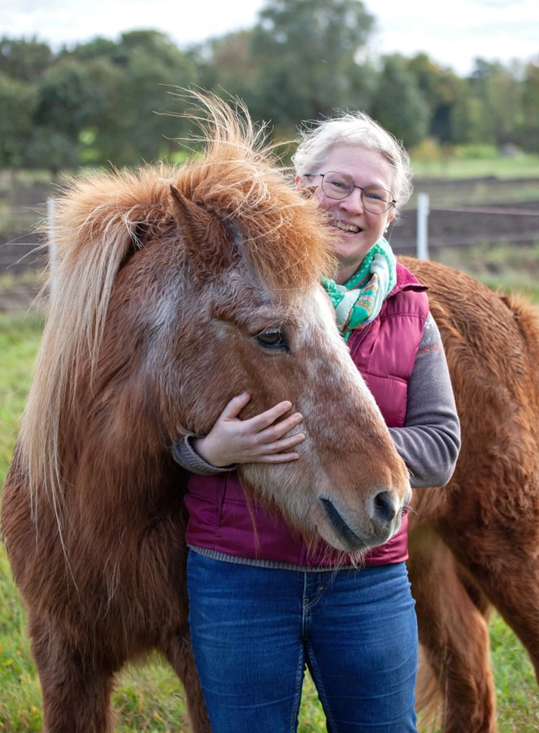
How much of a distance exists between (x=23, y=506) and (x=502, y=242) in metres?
12.9

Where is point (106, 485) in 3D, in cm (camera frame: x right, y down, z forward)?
(-43, 31, 209)

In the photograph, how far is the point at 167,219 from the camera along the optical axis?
2088mm

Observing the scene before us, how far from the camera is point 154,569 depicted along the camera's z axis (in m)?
2.15

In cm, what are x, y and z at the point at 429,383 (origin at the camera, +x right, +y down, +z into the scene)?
(44, 5, 216)

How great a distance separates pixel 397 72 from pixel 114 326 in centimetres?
4628

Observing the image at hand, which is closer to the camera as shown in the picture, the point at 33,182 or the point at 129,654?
the point at 129,654

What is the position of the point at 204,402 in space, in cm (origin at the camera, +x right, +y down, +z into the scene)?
(-16, 9, 192)

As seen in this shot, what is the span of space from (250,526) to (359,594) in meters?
0.33

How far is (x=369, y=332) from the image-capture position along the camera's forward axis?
214 centimetres

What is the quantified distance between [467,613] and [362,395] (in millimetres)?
1793

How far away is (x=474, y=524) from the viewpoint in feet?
9.54

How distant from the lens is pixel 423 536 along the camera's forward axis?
315cm

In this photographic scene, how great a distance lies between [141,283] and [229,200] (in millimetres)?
307

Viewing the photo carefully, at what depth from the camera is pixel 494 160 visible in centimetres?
6036

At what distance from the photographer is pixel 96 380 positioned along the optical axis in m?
2.07

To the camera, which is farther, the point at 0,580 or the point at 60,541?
the point at 0,580

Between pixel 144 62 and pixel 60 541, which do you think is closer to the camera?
pixel 60 541

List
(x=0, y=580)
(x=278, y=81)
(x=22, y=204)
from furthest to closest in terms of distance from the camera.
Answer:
(x=278, y=81)
(x=22, y=204)
(x=0, y=580)

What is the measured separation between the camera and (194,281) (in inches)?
76.4

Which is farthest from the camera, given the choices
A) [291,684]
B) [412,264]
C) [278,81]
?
[278,81]

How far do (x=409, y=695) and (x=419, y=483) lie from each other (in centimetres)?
55

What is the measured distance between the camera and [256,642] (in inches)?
77.1
